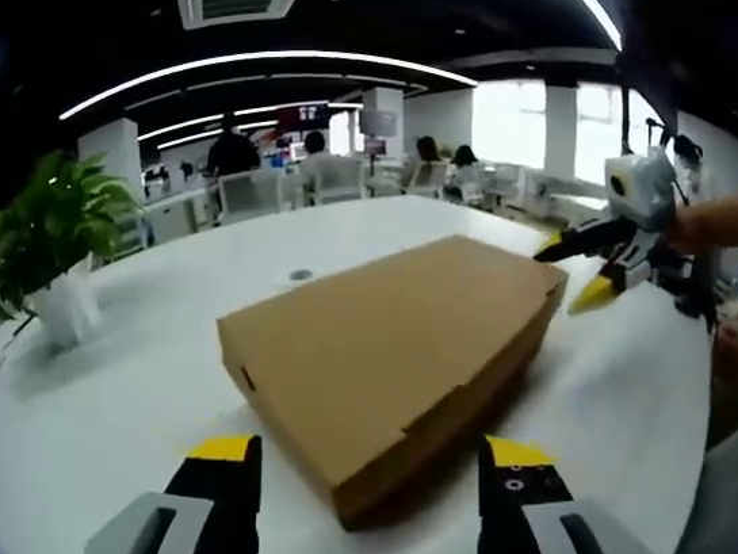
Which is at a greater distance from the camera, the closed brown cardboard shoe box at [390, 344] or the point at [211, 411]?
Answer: The point at [211, 411].
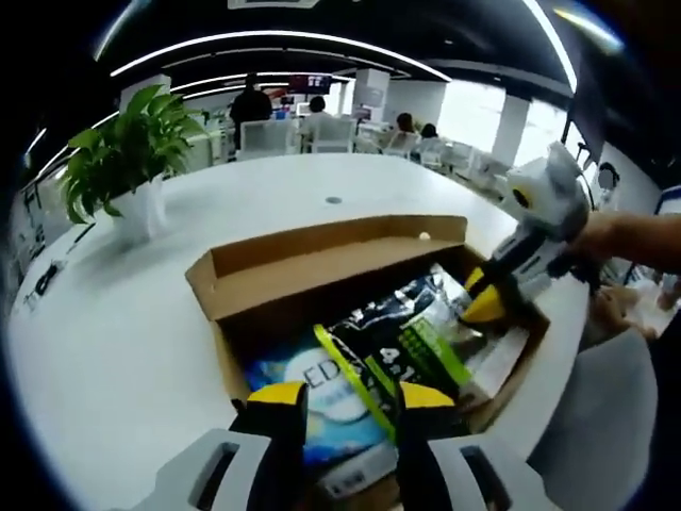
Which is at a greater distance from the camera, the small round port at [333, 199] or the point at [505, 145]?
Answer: The point at [505, 145].
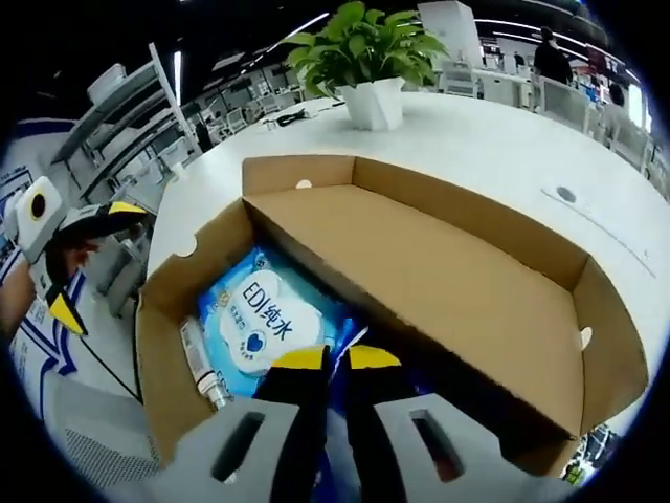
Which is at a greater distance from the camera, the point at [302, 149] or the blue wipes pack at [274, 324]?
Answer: The point at [302, 149].
